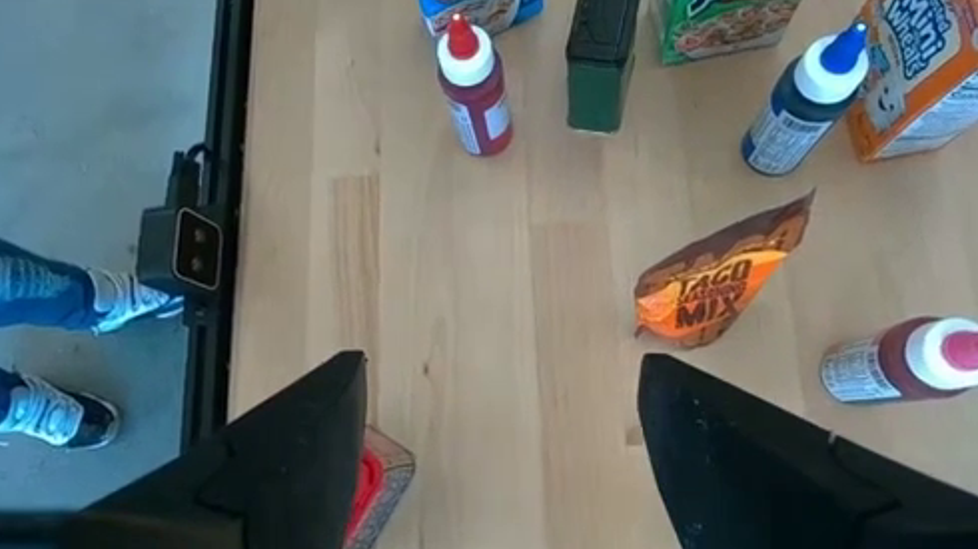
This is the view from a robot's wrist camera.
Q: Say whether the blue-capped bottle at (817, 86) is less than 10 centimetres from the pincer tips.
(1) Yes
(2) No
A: (2) No
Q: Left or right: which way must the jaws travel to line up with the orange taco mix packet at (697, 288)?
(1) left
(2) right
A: (2) right
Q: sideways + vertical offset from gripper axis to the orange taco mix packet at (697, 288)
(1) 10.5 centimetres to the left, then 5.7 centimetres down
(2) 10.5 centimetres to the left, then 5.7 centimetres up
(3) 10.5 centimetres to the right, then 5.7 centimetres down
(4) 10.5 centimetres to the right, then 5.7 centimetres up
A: (3) 10.5 centimetres to the right, then 5.7 centimetres down
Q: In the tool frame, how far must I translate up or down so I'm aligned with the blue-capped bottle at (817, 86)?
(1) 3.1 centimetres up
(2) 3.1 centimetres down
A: (1) 3.1 centimetres up
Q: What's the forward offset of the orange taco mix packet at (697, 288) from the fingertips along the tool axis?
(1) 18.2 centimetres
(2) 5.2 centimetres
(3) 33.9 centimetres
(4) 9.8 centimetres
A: (1) 18.2 centimetres
